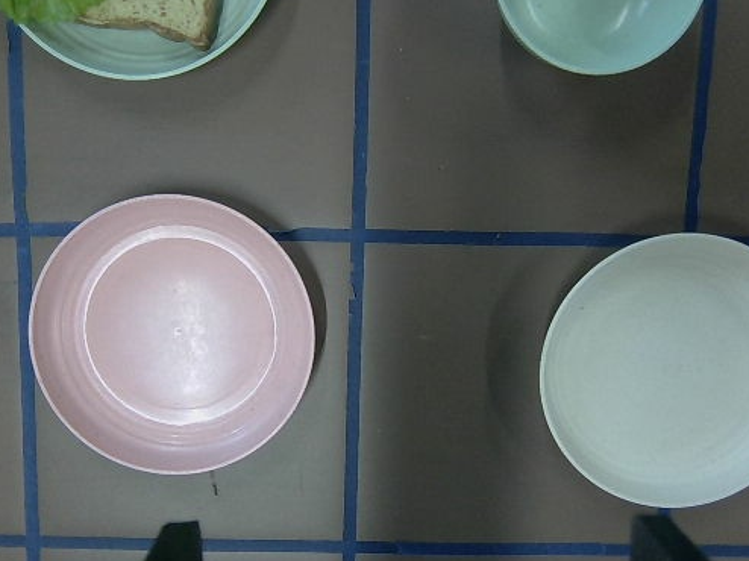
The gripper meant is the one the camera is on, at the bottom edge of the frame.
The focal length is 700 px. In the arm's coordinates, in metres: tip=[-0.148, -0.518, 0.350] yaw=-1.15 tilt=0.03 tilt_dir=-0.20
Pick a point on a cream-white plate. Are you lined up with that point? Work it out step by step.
Cream-white plate: pixel (678, 376)
Where the gripper would land: (368, 318)
Error right in the picture ≈ 0.228 m
Error up in the picture ≈ -0.049 m
Picture right, in the arm's axes = (cos(yaw), sin(yaw)) = (cos(-1.15), sin(-1.15)) = (0.408, -0.913)
Picture up, in the arm's axes = (-sin(yaw), cos(yaw)) = (0.913, 0.408)
Move = error right × picture right + error up × picture up = 0.228 × (0.408, -0.913) + (-0.049) × (0.913, 0.408) = (0.048, -0.228) m
New position = tip + move = (-0.148, -0.518) + (0.048, -0.228) = (-0.100, -0.746) m
Length of the move = √(0.048² + (-0.228)²) = 0.233 m
Lined up (within 0.02 m)? 0.233 ≥ 0.02, so no
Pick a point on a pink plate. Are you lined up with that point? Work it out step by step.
Pink plate: pixel (173, 316)
Where the gripper would land: (368, 318)
Error right in the picture ≈ -0.143 m
Error up in the picture ≈ 0.006 m
Picture right, in the arm's axes = (cos(yaw), sin(yaw)) = (cos(-1.15), sin(-1.15)) = (0.408, -0.913)
Picture up, in the arm's axes = (-sin(yaw), cos(yaw)) = (0.913, 0.408)
Move = error right × picture right + error up × picture up = -0.143 × (0.408, -0.913) + 0.006 × (0.913, 0.408) = (-0.053, 0.133) m
New position = tip + move = (-0.148, -0.518) + (-0.053, 0.133) = (-0.201, -0.385) m
Length of the move = √((-0.053)² + 0.133²) = 0.143 m
Lined up (within 0.02 m)? 0.143 ≥ 0.02, so no
